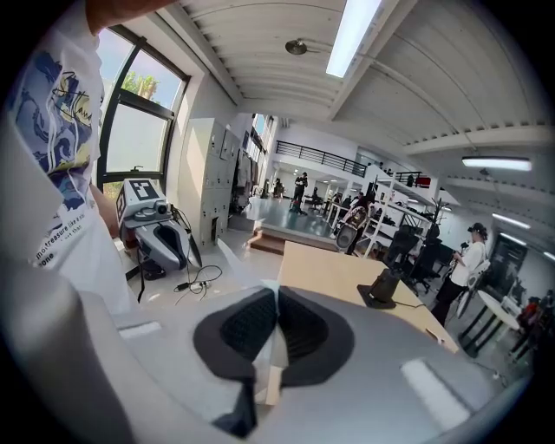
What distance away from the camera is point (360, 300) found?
56.8 cm

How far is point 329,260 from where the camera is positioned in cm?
94.1

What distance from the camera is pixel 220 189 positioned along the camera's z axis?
1899 mm

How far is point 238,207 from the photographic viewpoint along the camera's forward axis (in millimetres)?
3362

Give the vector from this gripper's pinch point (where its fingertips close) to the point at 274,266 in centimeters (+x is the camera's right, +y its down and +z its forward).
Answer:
(-8.3, 67.2, 187.9)

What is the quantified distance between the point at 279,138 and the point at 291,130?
0.652 meters

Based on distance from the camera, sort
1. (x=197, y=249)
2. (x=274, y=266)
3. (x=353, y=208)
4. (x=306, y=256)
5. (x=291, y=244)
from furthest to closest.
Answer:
(x=353, y=208), (x=274, y=266), (x=197, y=249), (x=291, y=244), (x=306, y=256)

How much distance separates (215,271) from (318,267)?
132.6cm

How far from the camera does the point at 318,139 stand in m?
5.149

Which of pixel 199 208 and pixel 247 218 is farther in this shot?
pixel 247 218

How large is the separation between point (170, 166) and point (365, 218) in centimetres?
323.3

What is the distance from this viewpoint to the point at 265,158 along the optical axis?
17.927 feet

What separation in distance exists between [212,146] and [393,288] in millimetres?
2085

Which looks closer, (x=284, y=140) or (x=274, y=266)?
(x=274, y=266)

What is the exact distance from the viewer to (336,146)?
202.83 inches

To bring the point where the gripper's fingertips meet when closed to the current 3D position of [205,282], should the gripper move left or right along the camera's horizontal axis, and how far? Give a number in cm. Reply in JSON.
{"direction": "left", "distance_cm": 81.2}

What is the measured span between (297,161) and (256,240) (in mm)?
4426

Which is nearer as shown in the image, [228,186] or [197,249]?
[197,249]

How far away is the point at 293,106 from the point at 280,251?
279.7 centimetres

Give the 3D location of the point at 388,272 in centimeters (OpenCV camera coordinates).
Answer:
(56.5, 27.4, 54.4)

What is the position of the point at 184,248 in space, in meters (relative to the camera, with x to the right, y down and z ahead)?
(-0.167, 0.049, 0.196)

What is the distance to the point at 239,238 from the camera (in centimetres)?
256.3

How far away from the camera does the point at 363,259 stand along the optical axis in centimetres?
106.7

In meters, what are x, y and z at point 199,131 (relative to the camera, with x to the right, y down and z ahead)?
(-0.993, -1.093, 1.265)

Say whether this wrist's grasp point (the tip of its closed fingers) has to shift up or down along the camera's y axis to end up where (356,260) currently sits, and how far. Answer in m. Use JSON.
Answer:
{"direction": "down", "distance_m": 0.299}

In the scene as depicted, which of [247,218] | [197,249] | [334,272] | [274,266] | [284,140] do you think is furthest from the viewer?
[284,140]

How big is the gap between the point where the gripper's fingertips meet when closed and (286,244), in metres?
0.955
